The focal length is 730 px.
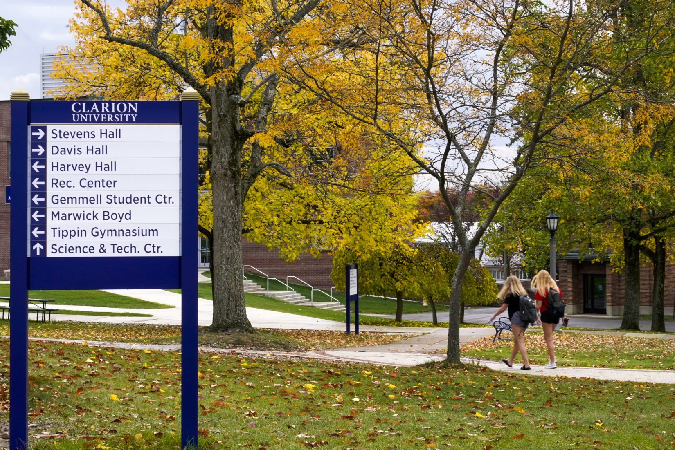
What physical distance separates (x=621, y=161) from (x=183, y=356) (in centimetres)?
1154

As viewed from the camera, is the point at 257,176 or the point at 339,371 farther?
the point at 257,176

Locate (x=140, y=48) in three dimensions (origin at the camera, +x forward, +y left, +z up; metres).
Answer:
(16.66, 4.49, 4.03)

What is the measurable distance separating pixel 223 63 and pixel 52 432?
33.0 ft

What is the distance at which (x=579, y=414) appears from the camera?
27.7ft

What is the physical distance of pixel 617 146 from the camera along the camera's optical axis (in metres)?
12.9

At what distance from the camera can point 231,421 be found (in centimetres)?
716

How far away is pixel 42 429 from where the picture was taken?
655cm

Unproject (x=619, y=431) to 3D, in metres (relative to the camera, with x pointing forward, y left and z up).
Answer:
(7.33, -2.81, -2.06)

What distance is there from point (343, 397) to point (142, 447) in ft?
12.1

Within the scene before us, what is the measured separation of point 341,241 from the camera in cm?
2229

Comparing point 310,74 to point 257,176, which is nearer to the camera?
point 310,74

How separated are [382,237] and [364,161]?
858 cm

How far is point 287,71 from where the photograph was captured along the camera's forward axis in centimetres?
1180

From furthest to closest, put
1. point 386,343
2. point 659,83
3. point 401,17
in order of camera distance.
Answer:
1. point 386,343
2. point 659,83
3. point 401,17

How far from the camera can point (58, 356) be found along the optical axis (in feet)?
35.6

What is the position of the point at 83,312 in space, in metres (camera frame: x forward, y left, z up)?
(26.48, 9.27, -3.21)

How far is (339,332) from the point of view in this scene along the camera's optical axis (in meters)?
23.3

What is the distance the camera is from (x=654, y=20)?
51.9 feet

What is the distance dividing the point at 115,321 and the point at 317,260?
28.0 meters

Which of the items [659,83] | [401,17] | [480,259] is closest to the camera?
[401,17]

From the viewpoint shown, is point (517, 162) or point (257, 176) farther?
point (257, 176)

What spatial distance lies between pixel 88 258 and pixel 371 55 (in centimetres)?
1225
